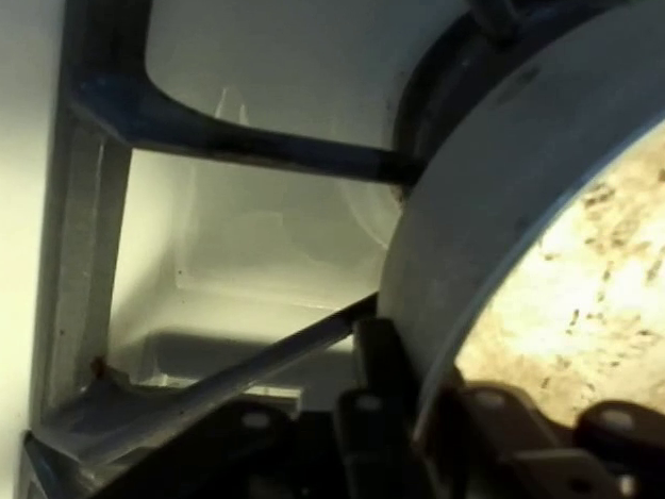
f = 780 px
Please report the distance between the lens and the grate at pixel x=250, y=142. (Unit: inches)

6.9

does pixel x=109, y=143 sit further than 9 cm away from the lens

yes

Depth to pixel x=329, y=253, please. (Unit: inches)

9.8

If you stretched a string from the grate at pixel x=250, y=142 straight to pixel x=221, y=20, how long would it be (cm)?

3.9

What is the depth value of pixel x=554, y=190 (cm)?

12.4

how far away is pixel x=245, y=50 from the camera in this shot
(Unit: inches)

8.0

